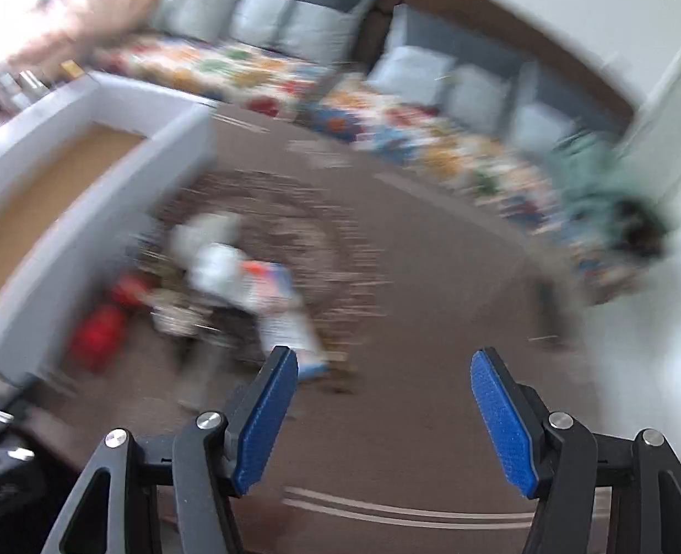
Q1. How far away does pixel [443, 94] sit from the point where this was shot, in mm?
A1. ~1143 millimeters

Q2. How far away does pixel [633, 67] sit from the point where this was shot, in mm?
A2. ~972 millimeters

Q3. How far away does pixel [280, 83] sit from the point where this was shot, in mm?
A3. ~984 millimeters

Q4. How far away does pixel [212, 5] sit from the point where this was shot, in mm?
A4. ~1059 millimeters

